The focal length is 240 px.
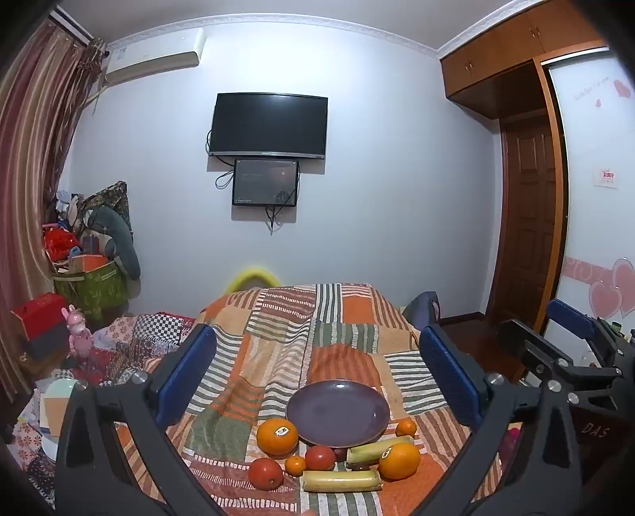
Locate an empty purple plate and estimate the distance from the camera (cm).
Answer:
(337, 413), 39.6 cm

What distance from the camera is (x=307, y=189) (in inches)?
59.25

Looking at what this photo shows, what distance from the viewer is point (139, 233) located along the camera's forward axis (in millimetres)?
1327

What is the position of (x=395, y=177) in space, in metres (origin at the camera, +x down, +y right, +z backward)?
(-0.552, 0.540, -1.596)

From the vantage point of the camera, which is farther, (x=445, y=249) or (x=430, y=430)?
(x=445, y=249)

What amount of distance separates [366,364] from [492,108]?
229.7cm

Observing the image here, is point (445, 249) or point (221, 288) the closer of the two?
point (221, 288)

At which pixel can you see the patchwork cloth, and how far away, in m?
(302, 326), 0.737 m

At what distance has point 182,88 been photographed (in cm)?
118.3

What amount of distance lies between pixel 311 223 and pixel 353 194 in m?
0.336

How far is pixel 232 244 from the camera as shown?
1.482m

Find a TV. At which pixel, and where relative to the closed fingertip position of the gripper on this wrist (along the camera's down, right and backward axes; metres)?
(270, 125), offset (-0.826, -0.291, -1.181)

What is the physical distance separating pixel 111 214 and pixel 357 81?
1903 millimetres

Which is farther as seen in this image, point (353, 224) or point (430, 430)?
point (353, 224)

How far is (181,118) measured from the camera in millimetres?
1237

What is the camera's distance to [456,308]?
6.424 feet

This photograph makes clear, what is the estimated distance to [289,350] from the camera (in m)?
0.583

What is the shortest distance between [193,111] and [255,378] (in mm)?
1595

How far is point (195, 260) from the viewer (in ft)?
4.765

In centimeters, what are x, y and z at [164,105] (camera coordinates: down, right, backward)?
(-103.1, -105.7, -118.1)
